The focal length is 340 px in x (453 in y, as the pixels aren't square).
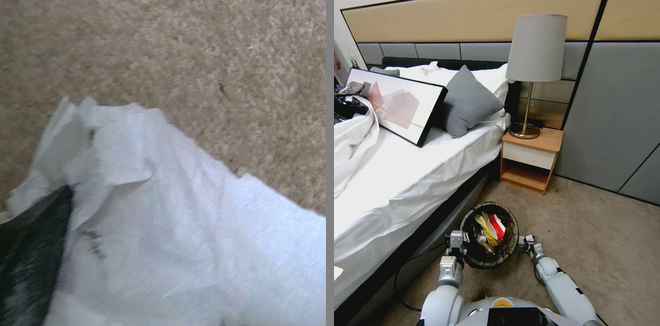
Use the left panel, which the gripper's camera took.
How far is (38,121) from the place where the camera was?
148 millimetres

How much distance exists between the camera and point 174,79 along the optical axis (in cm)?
15.2

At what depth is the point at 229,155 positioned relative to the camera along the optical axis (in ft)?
0.453

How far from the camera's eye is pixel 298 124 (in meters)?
0.144

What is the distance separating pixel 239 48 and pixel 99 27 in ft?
0.210

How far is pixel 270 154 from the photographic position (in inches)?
5.50

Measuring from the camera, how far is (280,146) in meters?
0.141

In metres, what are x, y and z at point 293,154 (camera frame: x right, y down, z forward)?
(0.055, -0.003, 0.140)

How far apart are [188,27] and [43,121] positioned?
71mm

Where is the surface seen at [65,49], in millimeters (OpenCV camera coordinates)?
(-43, -38, 158)

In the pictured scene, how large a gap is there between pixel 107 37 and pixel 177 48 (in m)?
0.032

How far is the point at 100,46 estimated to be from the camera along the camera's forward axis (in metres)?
0.158

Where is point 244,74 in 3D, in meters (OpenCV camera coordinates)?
(0.036, -0.029, 0.152)

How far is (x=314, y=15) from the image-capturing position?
15.9cm

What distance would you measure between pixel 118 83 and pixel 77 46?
2.4cm

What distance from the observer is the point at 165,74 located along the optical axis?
153 millimetres

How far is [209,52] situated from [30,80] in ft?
0.257
